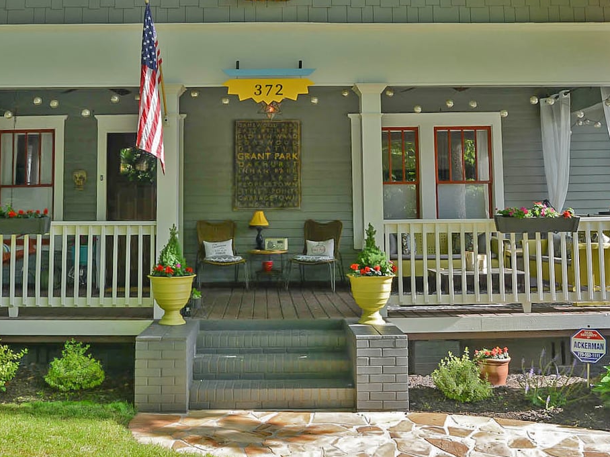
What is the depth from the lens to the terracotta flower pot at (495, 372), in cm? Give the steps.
Edge pixels: (482, 371), (508, 371)
Physical span parallel to the image plane ≈ 26.3 cm
Apparent span = 508 − 482 = 26 px
Focal length ≈ 710 px
Distance from the camera = focal length × physical span ÷ apparent span = 710 × 26.3 ÷ 26 = 718.2 cm
